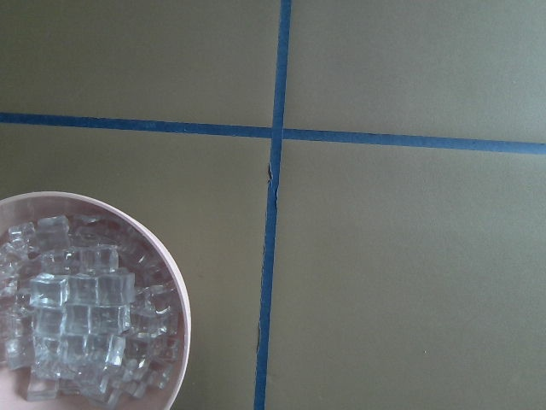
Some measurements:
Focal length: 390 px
<question>When the pink bowl @ (27, 207) is moved to the ice @ (48, 288), is the motion up or down in the image?</question>
<answer>Down.</answer>
<question>Would the pink bowl @ (27, 207) have to shift to the right or to the left to be centred horizontally in the shot?</question>
<answer>Right.</answer>
<question>Left or right: in which direction does the ice @ (48, 288) need to move to be horizontally centred, with the camera kept still?</question>
<answer>Right.</answer>
<question>Is the ice @ (48, 288) skinnier than 7 centimetres? (Y/N)</question>
<answer>Y.</answer>
